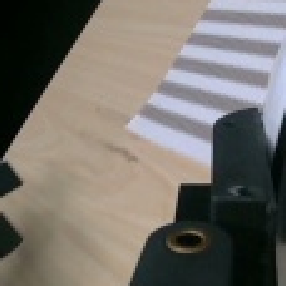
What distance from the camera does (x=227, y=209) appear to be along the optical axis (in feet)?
0.242

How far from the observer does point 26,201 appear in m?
0.500

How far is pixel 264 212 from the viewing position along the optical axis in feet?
0.238

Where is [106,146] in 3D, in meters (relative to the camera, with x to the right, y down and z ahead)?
(-0.028, 0.003, 0.447)

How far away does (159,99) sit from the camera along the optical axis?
0.424 metres

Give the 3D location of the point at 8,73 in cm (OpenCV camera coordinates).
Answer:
(-28.0, -14.8, 119.8)

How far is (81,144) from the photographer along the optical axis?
47.8 cm

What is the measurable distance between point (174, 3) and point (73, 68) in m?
0.135

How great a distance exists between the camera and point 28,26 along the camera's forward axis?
1.199 metres

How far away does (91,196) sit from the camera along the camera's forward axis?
42.8 cm

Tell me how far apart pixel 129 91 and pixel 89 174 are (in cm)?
7.6

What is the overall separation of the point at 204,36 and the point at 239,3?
37 mm

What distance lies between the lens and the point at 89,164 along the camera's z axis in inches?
17.85

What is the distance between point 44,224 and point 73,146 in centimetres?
7.1

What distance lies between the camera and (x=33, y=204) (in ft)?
1.598

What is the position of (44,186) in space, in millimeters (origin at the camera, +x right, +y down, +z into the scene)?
(-83, 37, 487)

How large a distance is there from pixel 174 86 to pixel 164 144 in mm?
51

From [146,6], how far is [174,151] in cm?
18.9
